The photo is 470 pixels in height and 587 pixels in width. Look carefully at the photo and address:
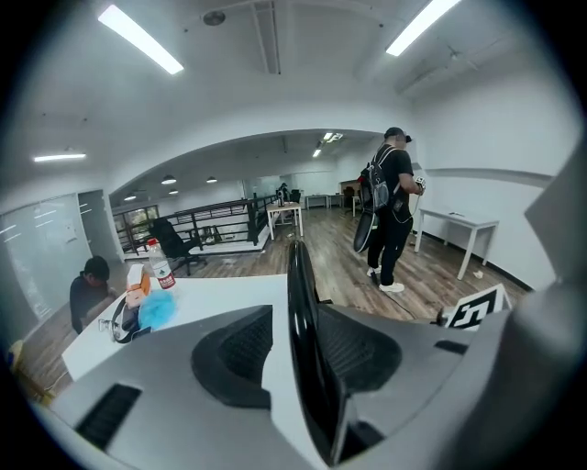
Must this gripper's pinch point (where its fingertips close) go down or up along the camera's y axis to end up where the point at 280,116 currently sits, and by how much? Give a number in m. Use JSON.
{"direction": "up", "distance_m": 2.326}

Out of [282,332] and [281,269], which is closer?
[282,332]

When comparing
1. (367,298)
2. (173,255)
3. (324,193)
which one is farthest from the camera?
(324,193)

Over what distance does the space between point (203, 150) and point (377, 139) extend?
4.836 meters

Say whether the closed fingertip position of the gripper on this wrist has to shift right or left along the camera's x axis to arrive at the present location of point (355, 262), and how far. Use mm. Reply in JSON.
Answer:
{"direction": "right", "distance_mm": 904}

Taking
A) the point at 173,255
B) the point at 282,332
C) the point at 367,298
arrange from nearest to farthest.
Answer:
the point at 282,332 < the point at 367,298 < the point at 173,255

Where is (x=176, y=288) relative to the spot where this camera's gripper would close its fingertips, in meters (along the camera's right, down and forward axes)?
(-0.535, 0.178, 0.359)

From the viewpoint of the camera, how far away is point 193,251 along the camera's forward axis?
2.802 meters

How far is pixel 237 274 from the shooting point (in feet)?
6.599

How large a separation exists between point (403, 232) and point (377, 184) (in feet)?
1.800

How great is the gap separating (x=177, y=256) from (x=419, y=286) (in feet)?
12.275

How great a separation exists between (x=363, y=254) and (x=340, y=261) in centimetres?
46.6

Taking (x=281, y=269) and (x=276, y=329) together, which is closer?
(x=276, y=329)

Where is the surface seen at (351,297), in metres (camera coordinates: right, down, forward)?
(0.588, 0.669, 1.361)

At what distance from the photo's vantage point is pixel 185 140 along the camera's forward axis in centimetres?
212.4

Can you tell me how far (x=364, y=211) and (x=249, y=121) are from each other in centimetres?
263.6

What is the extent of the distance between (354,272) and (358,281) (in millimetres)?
213

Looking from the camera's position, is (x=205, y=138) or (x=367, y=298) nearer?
(x=367, y=298)

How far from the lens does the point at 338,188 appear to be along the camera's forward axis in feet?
18.266

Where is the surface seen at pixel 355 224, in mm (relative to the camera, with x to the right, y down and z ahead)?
(1800, -356, 4075)

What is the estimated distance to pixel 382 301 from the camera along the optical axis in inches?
48.23

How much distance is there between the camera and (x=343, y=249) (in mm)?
2547

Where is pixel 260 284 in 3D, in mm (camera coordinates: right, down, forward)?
(-148, 193, 525)

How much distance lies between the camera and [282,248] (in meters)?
2.875

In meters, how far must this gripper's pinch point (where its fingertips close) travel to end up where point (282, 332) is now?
0.295

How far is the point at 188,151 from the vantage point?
86.88 inches

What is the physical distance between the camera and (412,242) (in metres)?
2.354
